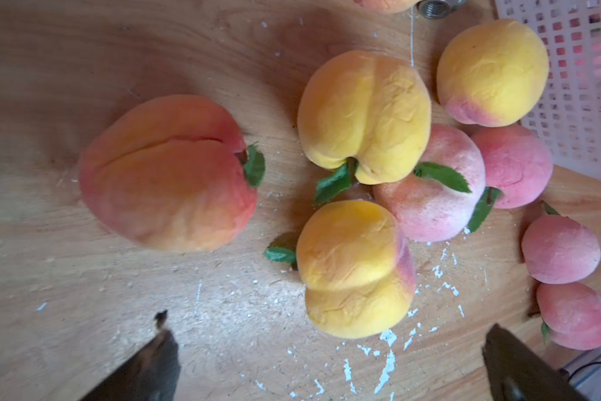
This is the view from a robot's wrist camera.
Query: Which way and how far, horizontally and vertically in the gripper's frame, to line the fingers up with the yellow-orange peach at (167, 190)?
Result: 6.0 centimetres left, 3.3 centimetres up
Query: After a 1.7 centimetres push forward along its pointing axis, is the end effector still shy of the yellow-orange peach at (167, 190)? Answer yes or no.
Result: yes
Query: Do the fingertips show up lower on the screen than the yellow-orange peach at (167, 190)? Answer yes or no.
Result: yes
